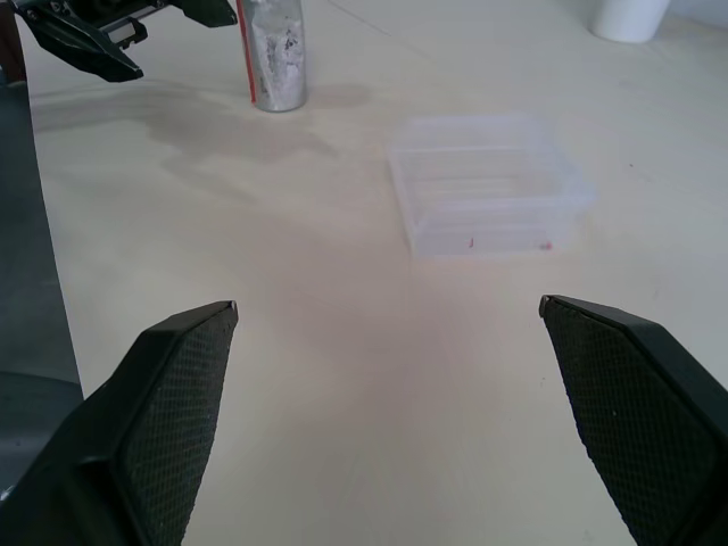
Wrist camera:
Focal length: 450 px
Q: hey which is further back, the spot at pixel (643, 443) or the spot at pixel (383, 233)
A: spot at pixel (383, 233)
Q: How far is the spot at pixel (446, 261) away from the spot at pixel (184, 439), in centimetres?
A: 24.3
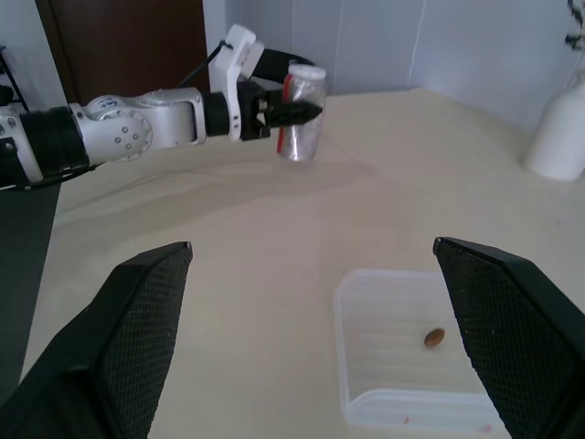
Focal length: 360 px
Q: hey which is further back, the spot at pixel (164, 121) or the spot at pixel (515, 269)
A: spot at pixel (164, 121)
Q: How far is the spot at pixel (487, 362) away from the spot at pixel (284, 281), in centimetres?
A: 27.9
